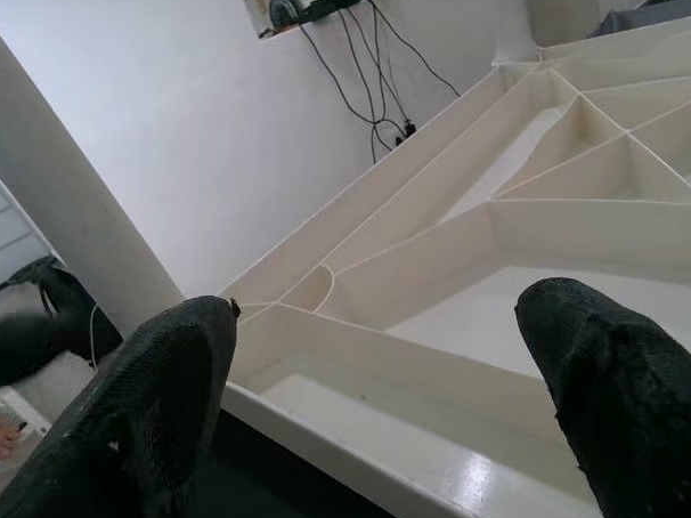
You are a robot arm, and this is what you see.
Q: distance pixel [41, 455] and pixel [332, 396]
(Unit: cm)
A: That's roughly 13.4 cm.
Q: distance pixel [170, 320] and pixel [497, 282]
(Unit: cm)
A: That's roughly 16.2 cm.
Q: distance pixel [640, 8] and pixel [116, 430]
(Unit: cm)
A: That's roughly 73.8 cm.
